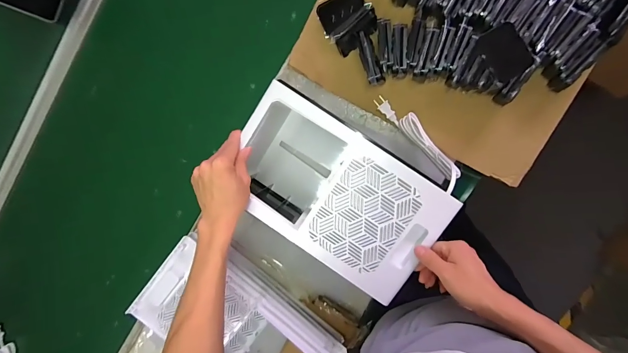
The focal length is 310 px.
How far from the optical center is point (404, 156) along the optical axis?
0.61m

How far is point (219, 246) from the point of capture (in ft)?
1.44

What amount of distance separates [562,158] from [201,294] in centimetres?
149.7

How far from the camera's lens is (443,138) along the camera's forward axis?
591 millimetres

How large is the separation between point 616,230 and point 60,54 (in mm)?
1897

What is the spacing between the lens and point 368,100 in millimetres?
593

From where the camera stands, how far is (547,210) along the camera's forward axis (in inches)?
55.31

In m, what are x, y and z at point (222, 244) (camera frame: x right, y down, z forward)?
(-0.125, 0.094, 0.441)

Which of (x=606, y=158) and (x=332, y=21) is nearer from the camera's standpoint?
(x=332, y=21)

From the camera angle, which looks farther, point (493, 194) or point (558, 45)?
point (493, 194)

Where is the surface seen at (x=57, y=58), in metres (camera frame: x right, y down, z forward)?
(-0.556, -0.257, 0.707)

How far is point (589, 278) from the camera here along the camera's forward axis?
52.67 inches

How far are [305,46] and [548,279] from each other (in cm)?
160.8

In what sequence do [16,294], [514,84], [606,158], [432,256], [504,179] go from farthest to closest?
[606,158] > [16,294] > [504,179] > [514,84] > [432,256]

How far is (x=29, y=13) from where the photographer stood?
0.66m

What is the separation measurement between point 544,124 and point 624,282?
122.9 cm

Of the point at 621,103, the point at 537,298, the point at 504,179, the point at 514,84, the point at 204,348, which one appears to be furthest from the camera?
the point at 537,298

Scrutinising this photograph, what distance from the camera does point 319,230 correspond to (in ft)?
1.65

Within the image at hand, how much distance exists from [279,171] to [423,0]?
0.41 m

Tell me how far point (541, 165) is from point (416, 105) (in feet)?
3.74

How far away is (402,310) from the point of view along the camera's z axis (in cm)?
54.4

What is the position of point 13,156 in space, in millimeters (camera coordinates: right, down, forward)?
(-683, -45, 751)
